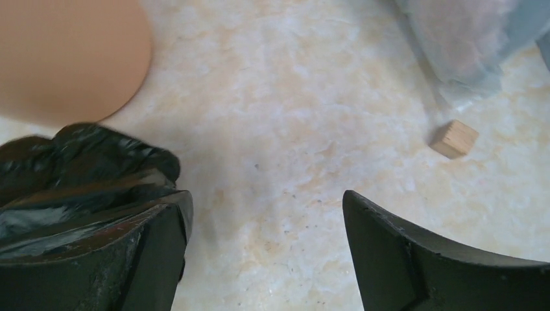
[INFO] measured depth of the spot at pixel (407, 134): 33.5 centimetres
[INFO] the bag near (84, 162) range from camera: 21.1 centimetres
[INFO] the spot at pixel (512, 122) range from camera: 33.2 centimetres
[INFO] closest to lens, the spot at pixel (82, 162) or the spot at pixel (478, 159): The spot at pixel (82, 162)
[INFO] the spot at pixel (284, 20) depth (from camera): 37.4 centimetres
